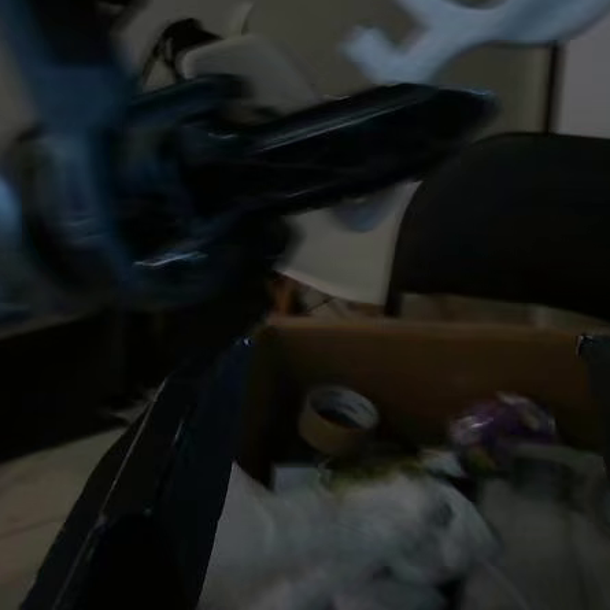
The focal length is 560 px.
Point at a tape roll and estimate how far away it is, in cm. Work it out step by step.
Pixel: (337, 418)
Edges: (306, 400), (365, 440)
Size in pixels = sqrt((365 - 306)**2 + (440 - 400)**2) = 71 px
Actual size ~ 6.2 cm
Distance = focal length * actual size / size in pixels = 560 * 6.2 / 71 = 48.9 cm
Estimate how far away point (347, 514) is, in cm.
34.4
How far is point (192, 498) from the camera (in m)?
0.077
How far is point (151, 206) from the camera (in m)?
0.134
